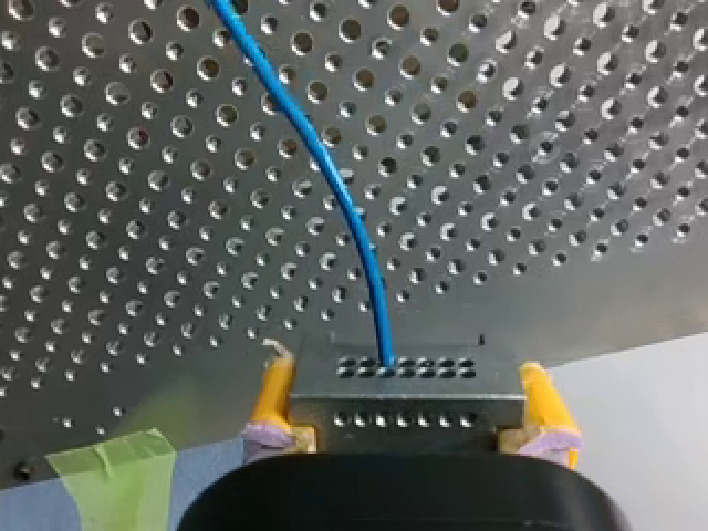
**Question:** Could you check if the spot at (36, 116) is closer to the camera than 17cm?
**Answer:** Nope

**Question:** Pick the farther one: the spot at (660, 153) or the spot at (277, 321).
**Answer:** The spot at (277, 321)

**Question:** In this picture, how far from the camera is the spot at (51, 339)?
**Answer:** About 34.7cm

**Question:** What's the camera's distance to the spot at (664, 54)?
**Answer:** About 27.0cm

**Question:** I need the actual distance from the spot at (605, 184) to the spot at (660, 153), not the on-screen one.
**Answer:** About 2.7cm

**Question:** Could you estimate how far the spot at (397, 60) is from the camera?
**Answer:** About 27.3cm

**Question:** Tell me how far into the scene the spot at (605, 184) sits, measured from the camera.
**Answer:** About 29.9cm

